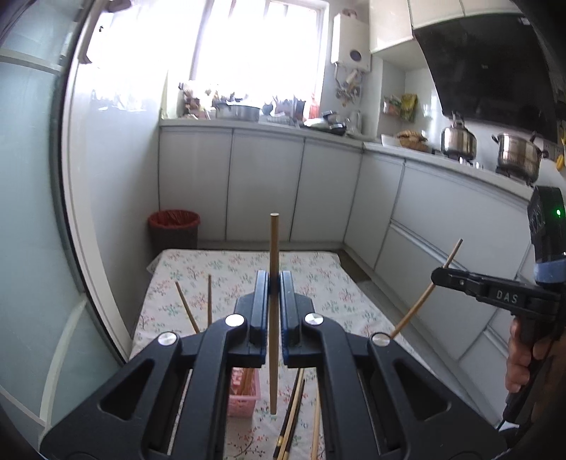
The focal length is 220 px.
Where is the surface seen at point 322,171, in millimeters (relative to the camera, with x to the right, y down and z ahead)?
(291, -302, 1241)

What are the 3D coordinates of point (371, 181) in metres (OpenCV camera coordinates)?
(0.578, -0.246, 1.182)

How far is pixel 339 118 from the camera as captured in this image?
61.44 inches

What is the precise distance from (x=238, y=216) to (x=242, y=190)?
0.486 ft

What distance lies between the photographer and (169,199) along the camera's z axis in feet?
3.635

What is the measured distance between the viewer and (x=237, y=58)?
139.3cm

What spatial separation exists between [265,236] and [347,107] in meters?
1.315

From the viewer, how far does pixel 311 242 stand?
4.648 feet

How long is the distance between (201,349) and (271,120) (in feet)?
5.443

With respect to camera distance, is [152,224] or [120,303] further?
[152,224]

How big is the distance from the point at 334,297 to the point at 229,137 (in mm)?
905

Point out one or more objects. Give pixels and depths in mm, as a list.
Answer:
- floral cloth (304, 269): 683 mm
- pink basket (242, 400): 204 mm

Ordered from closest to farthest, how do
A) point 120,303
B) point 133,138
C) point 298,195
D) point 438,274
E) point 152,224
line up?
point 438,274 → point 120,303 → point 133,138 → point 152,224 → point 298,195

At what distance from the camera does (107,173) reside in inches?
19.76

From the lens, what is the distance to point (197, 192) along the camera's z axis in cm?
112.8

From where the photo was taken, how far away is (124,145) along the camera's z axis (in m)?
0.595

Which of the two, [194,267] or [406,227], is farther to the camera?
[406,227]

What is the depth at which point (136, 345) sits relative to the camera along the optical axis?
1.055 ft
